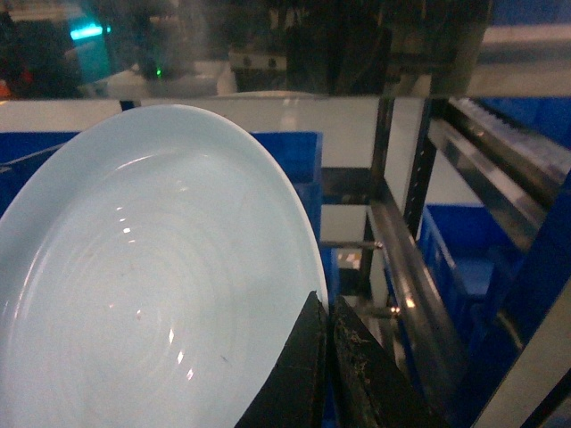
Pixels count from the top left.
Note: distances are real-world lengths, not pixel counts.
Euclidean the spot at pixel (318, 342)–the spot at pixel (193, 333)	7.0 cm
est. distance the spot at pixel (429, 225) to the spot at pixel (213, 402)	108.0 cm
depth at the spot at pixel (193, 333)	13.2 cm
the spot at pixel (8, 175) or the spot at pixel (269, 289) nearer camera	the spot at pixel (269, 289)
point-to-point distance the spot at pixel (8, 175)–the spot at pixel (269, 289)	81.6 cm
